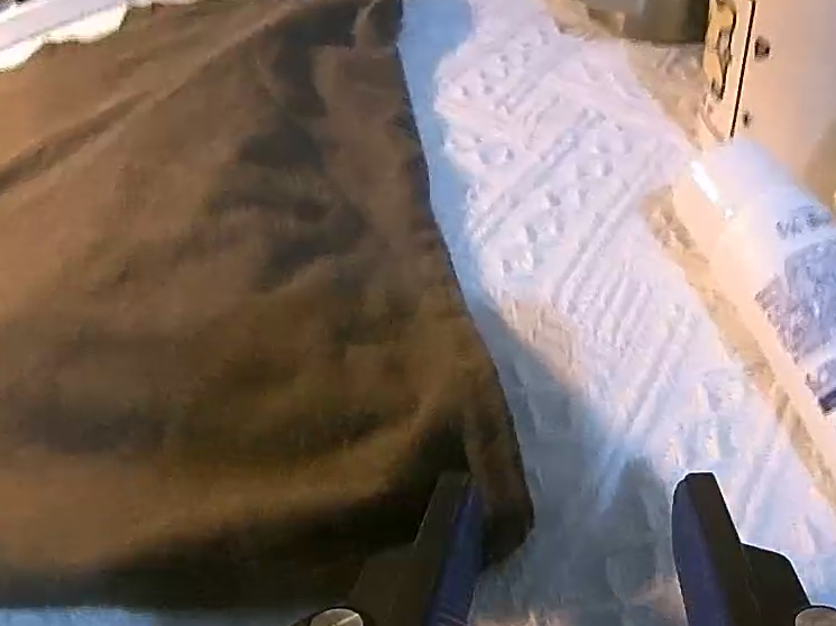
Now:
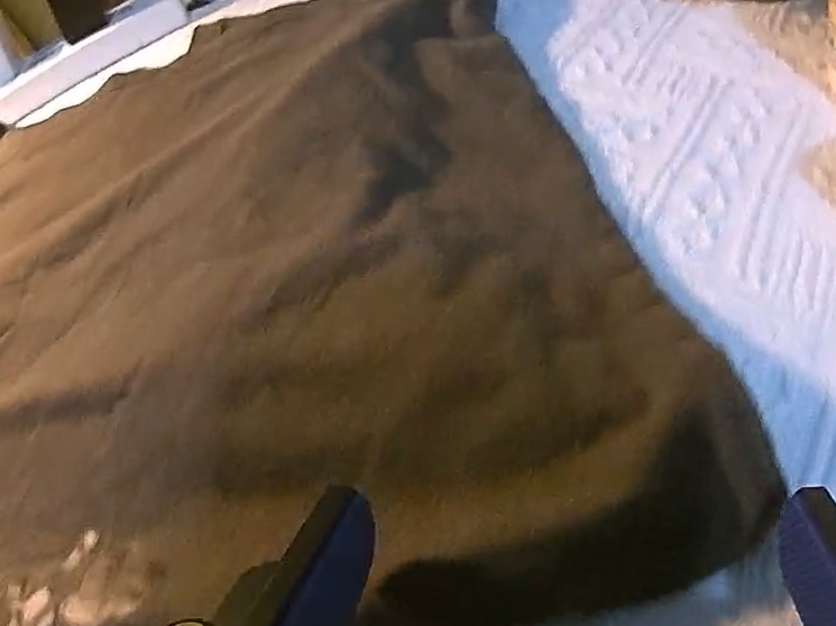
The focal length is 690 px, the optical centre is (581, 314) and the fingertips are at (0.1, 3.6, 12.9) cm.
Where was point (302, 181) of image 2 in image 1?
[174, 164]
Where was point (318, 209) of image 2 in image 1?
[180, 191]
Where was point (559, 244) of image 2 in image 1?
[384, 250]
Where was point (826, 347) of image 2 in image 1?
[619, 380]
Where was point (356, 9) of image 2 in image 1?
[271, 8]
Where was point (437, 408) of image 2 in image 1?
[232, 390]
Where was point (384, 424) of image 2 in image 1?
[185, 399]
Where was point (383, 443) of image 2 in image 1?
[182, 416]
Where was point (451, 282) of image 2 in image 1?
[275, 274]
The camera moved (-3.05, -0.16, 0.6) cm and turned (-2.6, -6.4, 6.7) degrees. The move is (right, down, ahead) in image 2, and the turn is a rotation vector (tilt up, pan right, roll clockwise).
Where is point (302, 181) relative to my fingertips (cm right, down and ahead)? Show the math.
Same point in image 1: (174, 164)
Lens distortion: too large to triangulate
Depth ≈ 21.3 cm
Right of the camera ≈ -9.3 cm
Down from the camera ≈ -4.4 cm
Offset = (right, down, depth) − fingertips = (-9.3, -4.4, 21.3) − (0.1, 3.6, 12.9) = (-9.4, -8.0, 8.4) cm
Between the fingers? no
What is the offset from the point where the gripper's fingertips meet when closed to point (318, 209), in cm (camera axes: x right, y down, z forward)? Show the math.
Same point in image 1: (180, 191)
Lens distortion: too large to triangulate
Depth ≈ 20.1 cm
Right of the camera ≈ -8.2 cm
Down from the camera ≈ -3.3 cm
Offset = (right, down, depth) − fingertips = (-8.2, -3.3, 20.1) − (0.1, 3.6, 12.9) = (-8.3, -6.9, 7.2) cm
Between the fingers? no
